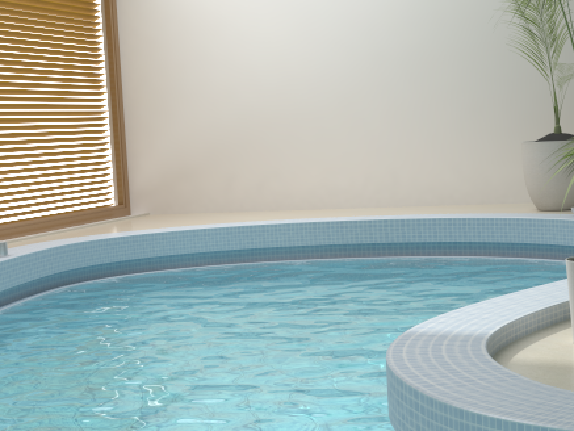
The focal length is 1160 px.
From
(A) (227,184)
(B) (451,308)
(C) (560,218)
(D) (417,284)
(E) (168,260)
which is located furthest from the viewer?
(A) (227,184)

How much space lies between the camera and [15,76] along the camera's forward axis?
1147cm

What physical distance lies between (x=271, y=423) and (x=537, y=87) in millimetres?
7926

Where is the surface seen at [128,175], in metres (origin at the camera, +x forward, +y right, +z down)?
(13.20, -1.79, -0.45)

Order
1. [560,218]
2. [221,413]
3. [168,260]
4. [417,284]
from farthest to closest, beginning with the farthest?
[168,260] → [560,218] → [417,284] → [221,413]

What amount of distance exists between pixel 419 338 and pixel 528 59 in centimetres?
792

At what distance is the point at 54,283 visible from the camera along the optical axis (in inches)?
359

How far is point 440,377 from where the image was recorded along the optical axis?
3.62m

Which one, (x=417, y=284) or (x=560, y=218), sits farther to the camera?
(x=560, y=218)

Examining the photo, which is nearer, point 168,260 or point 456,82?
point 168,260

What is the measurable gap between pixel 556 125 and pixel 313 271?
119 inches

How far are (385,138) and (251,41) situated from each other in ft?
5.94

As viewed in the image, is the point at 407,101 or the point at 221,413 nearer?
the point at 221,413

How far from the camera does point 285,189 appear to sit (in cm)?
1264

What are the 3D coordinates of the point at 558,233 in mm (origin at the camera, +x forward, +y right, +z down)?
(8981, 2112, 137)

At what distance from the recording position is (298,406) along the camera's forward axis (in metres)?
4.77

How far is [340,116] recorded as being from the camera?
1237 cm

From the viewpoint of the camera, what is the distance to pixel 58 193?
12.2 metres

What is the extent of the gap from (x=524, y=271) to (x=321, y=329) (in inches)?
99.8

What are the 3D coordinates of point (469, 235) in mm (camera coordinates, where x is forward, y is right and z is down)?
(9568, 1508, 168)

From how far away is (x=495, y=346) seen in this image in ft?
14.3

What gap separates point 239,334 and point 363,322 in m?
0.73

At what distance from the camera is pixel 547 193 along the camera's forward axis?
34.8 ft
